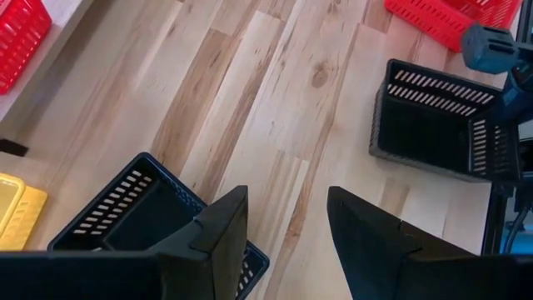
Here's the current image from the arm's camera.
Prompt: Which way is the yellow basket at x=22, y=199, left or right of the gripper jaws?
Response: left

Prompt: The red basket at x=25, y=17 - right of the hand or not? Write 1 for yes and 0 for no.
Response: 0

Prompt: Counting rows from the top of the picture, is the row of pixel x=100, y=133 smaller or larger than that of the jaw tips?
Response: smaller

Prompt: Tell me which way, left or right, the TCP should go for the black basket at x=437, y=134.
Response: right

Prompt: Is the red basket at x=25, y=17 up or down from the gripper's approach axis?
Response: up

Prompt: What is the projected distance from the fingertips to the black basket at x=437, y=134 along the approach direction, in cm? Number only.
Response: 24

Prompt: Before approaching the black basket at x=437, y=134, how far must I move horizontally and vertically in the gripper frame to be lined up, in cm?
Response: right 21, down 4

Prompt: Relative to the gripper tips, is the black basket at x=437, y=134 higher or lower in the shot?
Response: higher

